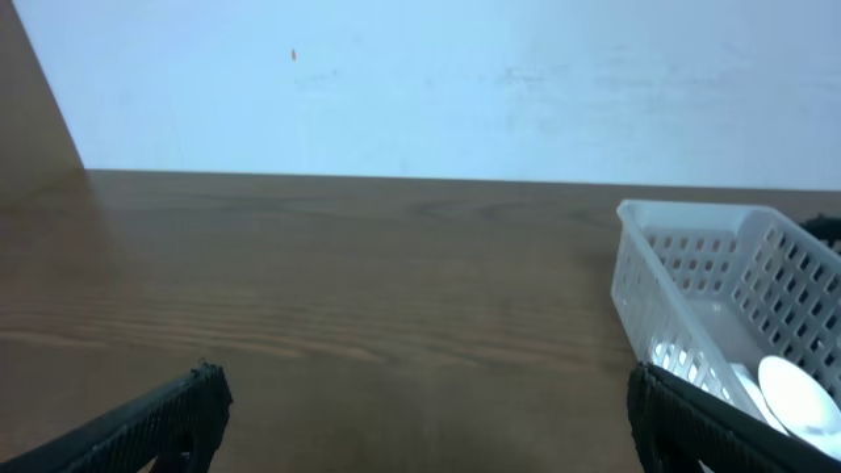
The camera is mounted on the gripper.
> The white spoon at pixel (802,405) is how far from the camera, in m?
0.277
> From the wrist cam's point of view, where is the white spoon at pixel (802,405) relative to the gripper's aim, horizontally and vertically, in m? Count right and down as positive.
+0.248, +0.148
